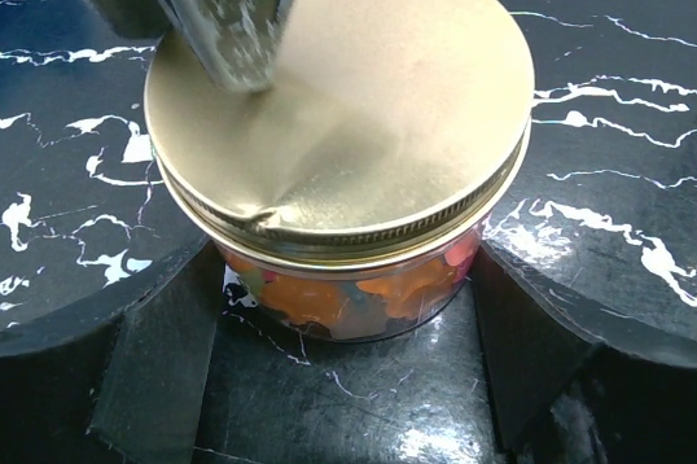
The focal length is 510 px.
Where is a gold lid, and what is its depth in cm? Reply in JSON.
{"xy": [382, 136], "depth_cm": 9.5}
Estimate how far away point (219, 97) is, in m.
0.102
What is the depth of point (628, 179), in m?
0.166
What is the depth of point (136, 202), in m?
0.173
